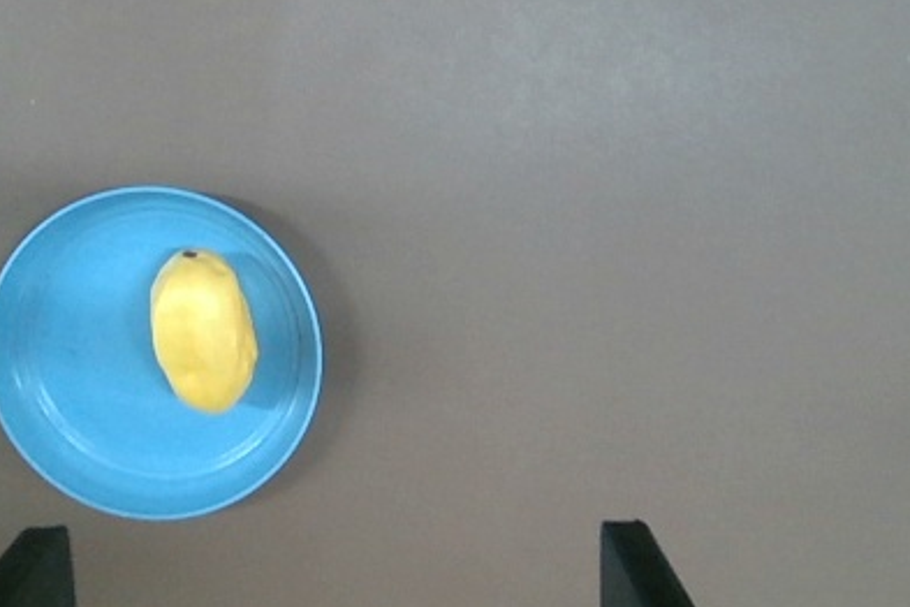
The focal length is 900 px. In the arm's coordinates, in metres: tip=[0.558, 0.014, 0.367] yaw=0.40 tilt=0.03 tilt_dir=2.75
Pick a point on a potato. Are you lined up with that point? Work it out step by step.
Potato: at (200, 330)
Spot straight below the gripper: (387, 257)
Offset right in the picture ~ -0.099 m
Offset up in the picture ~ -0.029 m
Picture right, in the arm's axes = (cos(yaw), sin(yaw)) = (cos(0.40), sin(0.40)) = (0.921, 0.389)
Picture up, in the arm's axes = (-sin(yaw), cos(yaw)) = (-0.389, 0.921)
Move = offset right * picture right + offset up * picture up = -0.099 * (0.921, 0.389) + (-0.029) * (-0.389, 0.921) = (-0.080, -0.065) m
Target = tip + move = (0.558, 0.014) + (-0.080, -0.065) = (0.478, -0.051) m
Length of the move = sqrt((-0.080)**2 + (-0.065)**2) = 0.103 m
Lined up (within 0.02 m)? 0.103 >= 0.02, so no
